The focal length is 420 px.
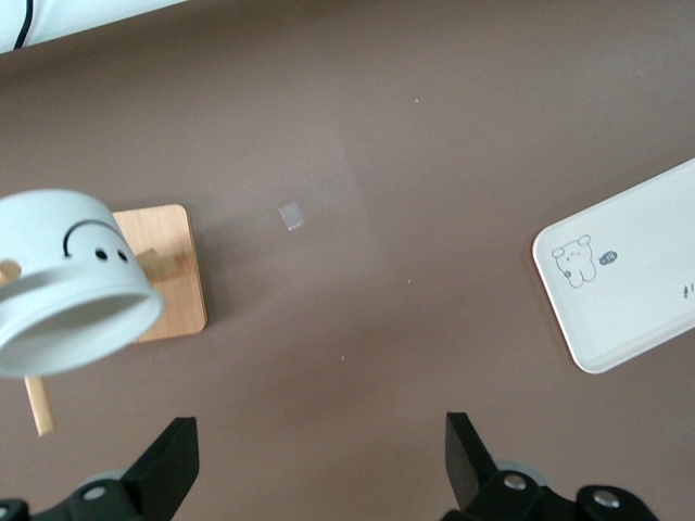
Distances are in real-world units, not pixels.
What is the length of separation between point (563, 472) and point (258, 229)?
0.538 meters

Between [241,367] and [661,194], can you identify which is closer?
[241,367]

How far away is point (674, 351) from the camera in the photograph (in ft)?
1.954

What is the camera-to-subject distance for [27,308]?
0.268 meters

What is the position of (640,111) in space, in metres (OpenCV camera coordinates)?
(0.395, -0.211, 0.570)

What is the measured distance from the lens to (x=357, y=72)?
52.9 centimetres

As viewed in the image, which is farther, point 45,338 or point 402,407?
point 402,407

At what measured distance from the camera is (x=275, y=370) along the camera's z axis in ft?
1.770

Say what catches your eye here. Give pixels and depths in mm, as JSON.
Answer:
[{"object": "rack", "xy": [182, 276], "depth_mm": 514}, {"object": "cup", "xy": [65, 287], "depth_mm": 282}]

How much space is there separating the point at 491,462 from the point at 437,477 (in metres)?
0.516

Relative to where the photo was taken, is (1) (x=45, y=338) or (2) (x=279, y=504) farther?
(2) (x=279, y=504)

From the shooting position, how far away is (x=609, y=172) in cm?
57.0

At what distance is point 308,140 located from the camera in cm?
52.7

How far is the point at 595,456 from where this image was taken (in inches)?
23.31

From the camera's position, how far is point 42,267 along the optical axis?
0.916 ft

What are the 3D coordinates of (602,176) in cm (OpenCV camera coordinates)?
(34.3, -12.1, 56.9)

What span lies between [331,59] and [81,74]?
0.299 meters

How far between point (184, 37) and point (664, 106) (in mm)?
639
